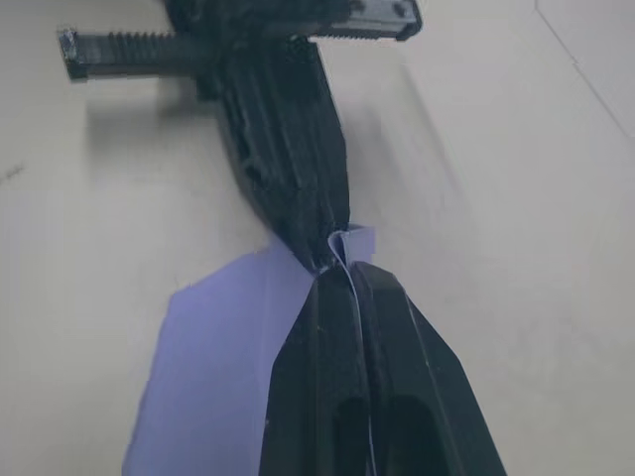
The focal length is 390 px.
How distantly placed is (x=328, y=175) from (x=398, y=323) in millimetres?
69

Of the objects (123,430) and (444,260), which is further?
(444,260)

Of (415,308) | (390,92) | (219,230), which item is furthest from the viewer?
(390,92)

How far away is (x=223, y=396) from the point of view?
109 millimetres

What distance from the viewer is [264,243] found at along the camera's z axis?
0.140 m

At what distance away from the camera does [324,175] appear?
0.128 meters

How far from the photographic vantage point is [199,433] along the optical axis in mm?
104

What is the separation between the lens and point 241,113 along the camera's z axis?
0.125 m

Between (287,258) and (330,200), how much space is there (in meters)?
0.024

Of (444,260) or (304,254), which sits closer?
(304,254)

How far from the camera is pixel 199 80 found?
14.0 centimetres

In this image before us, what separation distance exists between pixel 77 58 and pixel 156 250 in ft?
0.202

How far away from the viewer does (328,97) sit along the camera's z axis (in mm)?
134

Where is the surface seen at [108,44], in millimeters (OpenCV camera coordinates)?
(-63, -57, 115)

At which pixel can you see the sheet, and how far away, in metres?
[213,367], 0.111 metres

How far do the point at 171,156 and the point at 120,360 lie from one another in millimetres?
74

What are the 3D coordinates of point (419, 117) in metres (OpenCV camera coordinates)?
(0.055, -0.063, 0.210)

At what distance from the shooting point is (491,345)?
0.156m
